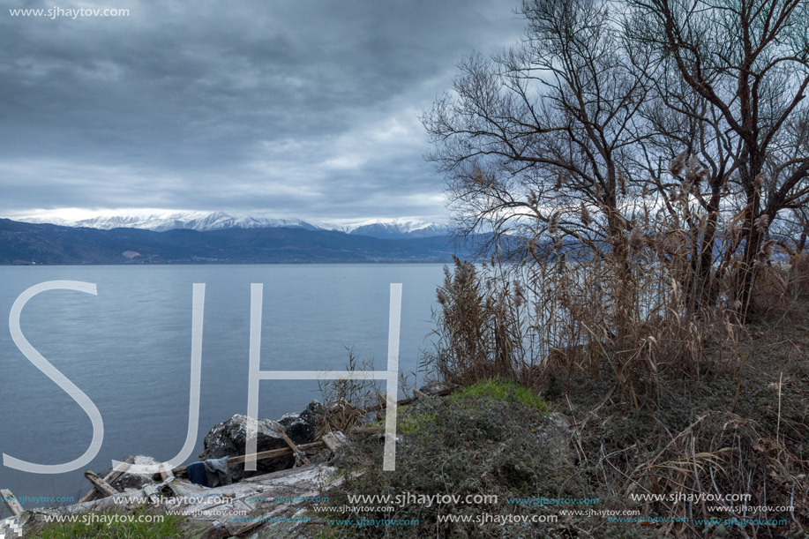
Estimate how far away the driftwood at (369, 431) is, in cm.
482.8
